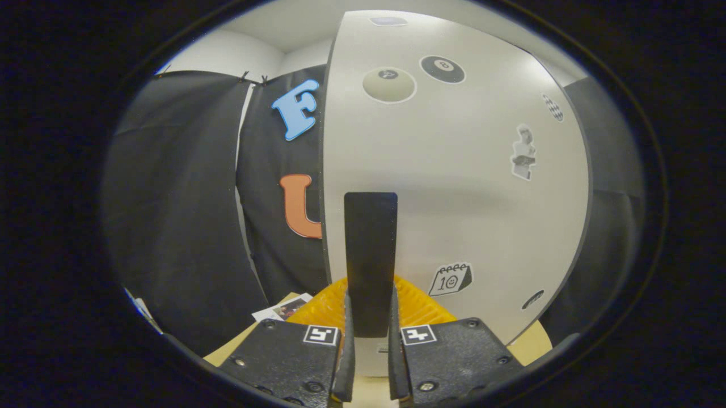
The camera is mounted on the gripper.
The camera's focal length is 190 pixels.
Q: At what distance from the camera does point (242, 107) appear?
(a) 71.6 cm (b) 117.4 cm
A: a
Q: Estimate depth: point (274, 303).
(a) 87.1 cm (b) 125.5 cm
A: a
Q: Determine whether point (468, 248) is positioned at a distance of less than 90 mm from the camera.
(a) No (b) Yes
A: a
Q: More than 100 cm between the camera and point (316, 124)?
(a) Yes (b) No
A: b
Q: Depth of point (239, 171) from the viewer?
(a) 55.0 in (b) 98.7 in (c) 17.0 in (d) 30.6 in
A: d
